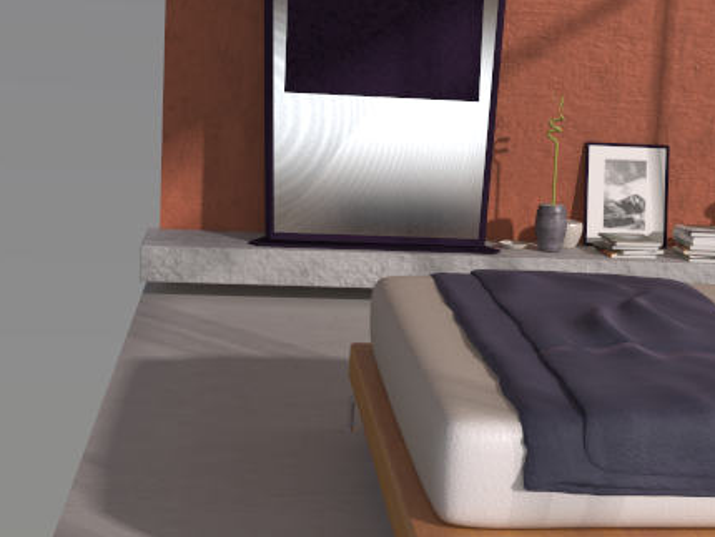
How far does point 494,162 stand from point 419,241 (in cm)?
75

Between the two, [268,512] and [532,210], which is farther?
[532,210]

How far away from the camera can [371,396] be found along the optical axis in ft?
14.3

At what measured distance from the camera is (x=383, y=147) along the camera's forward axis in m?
7.30

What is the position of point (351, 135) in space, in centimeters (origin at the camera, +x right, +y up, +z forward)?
(-3, 66, 728)

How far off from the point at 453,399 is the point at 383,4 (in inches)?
165

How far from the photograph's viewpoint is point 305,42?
721 cm

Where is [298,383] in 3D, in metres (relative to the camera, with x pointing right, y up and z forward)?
(-0.23, -0.44, 5.74)

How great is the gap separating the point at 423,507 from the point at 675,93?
493 centimetres

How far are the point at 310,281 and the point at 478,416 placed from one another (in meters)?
4.07

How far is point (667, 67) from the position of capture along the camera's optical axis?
780cm

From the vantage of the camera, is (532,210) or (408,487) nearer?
(408,487)

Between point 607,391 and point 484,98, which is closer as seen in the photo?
point 607,391

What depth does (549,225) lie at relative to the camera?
7.47 metres

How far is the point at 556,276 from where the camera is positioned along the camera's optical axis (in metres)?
4.86

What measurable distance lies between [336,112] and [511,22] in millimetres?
1134

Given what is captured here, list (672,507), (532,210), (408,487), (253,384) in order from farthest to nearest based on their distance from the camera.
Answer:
(532,210) → (253,384) → (408,487) → (672,507)

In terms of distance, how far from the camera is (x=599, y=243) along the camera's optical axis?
7645mm

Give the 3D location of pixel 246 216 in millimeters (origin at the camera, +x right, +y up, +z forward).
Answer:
(-573, 270, 7767)

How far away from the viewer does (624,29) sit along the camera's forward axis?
305 inches

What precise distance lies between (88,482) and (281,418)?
3.12ft

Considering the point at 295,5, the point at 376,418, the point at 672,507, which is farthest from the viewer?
the point at 295,5

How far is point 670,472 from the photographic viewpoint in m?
3.20
